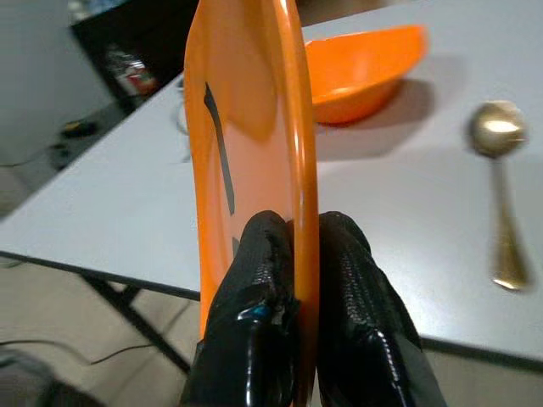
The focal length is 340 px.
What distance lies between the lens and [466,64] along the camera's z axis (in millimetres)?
389

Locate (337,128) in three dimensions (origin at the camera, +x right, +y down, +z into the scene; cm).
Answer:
(7.3, -7.9, 38.1)

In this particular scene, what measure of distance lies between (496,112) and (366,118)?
0.447ft

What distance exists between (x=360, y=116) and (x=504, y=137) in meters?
0.152

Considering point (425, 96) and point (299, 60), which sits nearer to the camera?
point (299, 60)

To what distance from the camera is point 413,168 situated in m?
0.298

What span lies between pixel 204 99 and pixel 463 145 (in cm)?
22.7

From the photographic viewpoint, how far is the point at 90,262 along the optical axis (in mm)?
357

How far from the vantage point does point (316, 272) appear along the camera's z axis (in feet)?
0.210

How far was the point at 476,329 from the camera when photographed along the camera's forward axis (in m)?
0.186

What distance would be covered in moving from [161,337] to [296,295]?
30.71 inches

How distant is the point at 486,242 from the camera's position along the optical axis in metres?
0.218

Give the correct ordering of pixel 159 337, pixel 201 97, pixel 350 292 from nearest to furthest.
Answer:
pixel 350 292, pixel 201 97, pixel 159 337

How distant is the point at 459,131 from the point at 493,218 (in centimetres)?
11.2

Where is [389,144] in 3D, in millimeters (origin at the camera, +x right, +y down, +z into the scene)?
(115, -53, 332)

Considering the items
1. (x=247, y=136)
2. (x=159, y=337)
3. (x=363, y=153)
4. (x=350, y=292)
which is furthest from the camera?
(x=159, y=337)

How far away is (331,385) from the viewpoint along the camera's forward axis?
6.0cm

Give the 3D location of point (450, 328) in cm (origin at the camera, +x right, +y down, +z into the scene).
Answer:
(10.0, 7.2, 19.1)

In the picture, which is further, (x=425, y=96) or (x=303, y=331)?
(x=425, y=96)

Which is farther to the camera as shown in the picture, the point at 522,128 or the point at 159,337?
the point at 159,337

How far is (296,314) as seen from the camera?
6.2 centimetres

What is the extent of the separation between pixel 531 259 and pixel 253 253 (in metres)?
0.206

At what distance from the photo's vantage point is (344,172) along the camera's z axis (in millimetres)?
325
